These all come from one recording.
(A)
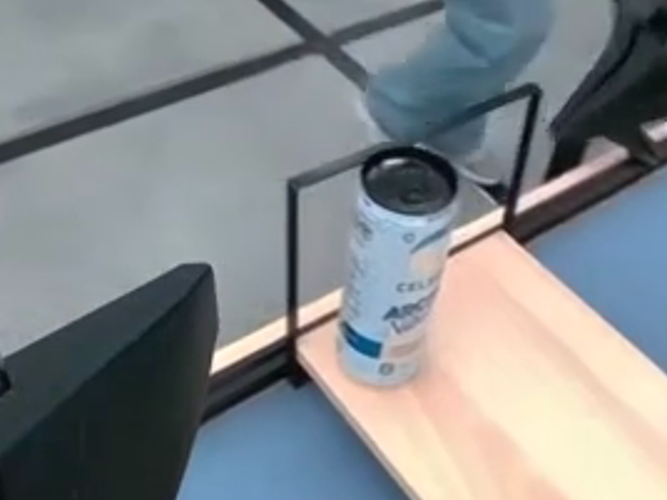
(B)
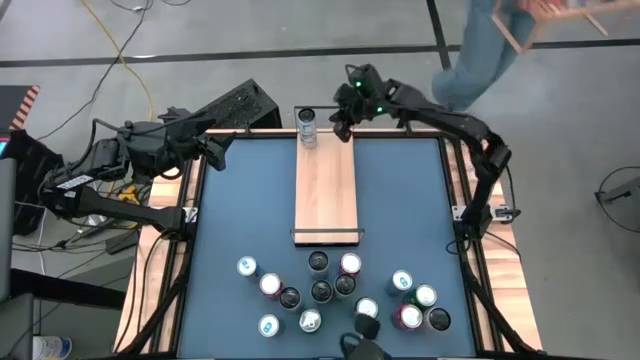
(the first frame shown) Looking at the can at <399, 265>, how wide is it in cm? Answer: Somewhere near 5.4 centimetres.
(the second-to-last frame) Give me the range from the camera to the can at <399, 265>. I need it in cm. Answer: Looks like 43.9 centimetres.
